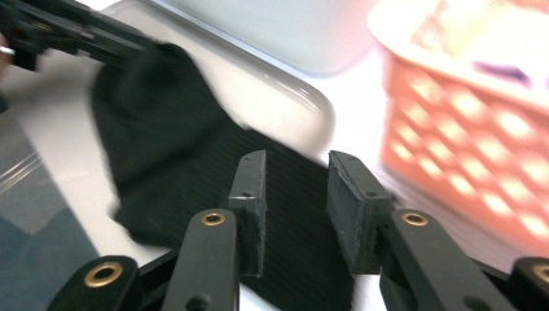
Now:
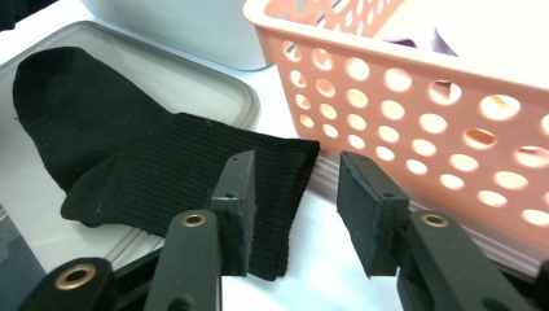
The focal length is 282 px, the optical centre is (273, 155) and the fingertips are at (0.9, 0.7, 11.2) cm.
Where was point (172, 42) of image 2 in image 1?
[240, 34]
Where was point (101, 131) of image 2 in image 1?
[164, 138]
